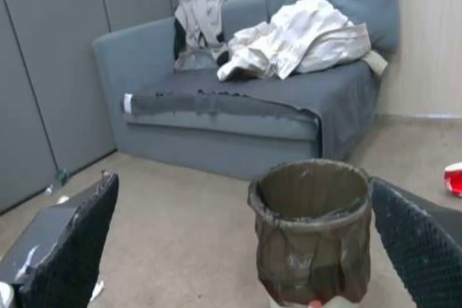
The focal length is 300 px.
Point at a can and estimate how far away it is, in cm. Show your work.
Position in the image: (312, 250)
Edge pixels: (256, 254), (369, 254)
Size in the image = 369 - 256 = 113 px
Real size ≈ 22.0 cm
Depth = focal length · real size / size in the image = 300 · 22.0 / 113 = 58.4 cm
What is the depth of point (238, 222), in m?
1.09
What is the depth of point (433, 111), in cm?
142.6
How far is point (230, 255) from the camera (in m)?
0.97
